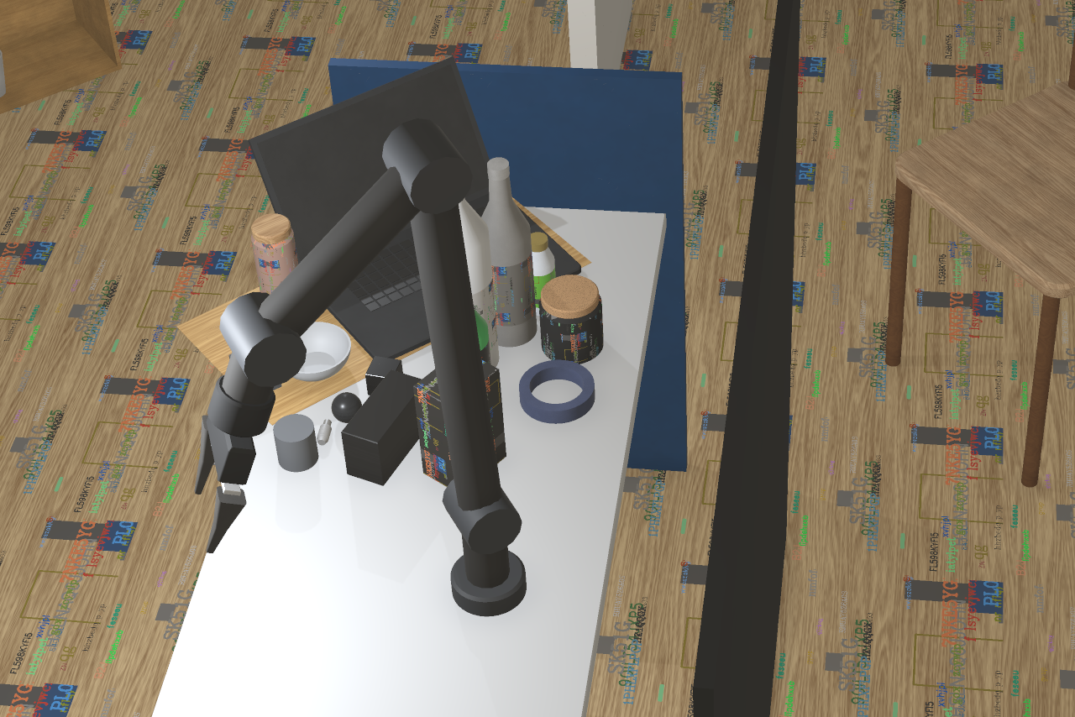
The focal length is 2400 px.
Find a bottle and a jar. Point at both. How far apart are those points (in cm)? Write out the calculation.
Bottle: pixel (510, 259), depth ~ 334.0 cm
Jar: pixel (273, 250), depth ~ 345.1 cm
Offset across the image ~ 34.2 cm
Depth offset = 345.1 - 334.0 = 11.1 cm
Straight-line distance = sqrt(offset across the image**2 + depth offset**2) = sqrt(34.2**2 + 11.1**2) = 36.0 cm
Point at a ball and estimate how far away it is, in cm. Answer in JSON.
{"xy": [345, 406], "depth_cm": 331.7}
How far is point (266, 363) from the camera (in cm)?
263.6
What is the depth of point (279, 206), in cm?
354.8
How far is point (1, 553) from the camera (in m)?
4.165
